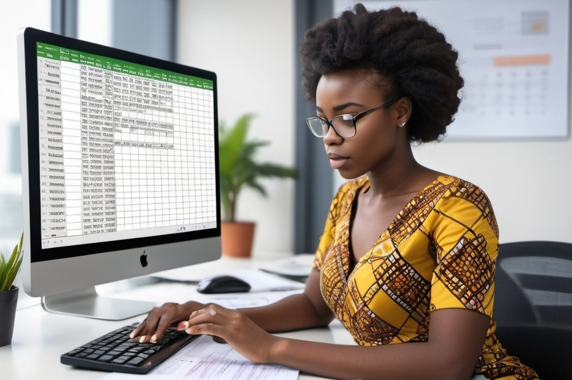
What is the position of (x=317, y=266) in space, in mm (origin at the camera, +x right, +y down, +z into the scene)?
(70, 172, 1217)

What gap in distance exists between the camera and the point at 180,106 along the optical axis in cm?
124

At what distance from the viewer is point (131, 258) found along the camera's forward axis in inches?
44.2

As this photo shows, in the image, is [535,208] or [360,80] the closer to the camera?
[360,80]

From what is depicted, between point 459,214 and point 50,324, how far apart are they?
2.66ft

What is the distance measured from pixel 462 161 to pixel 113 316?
6.19 feet

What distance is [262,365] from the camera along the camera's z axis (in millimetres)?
831

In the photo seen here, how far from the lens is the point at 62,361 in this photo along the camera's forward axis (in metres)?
0.80

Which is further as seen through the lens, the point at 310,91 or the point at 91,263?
the point at 310,91

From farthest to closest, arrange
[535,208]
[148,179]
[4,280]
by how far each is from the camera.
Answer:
[535,208], [148,179], [4,280]

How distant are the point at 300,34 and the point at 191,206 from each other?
159 centimetres

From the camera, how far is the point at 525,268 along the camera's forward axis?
1.18 m

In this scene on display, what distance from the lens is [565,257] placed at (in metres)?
1.10

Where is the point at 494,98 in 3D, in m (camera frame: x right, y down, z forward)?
(0.98, -0.43, 2.52)

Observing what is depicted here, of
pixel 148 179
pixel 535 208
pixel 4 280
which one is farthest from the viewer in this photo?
pixel 535 208

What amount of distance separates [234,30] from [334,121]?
1.90 meters

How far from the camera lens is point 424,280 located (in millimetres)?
924

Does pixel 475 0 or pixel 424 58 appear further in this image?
pixel 475 0

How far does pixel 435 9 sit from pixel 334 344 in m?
2.13

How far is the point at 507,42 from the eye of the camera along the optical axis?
2485 mm

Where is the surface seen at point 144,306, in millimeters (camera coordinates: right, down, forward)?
(-320, 263, 1220)

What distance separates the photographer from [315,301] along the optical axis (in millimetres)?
1158

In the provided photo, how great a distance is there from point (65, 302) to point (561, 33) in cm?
233
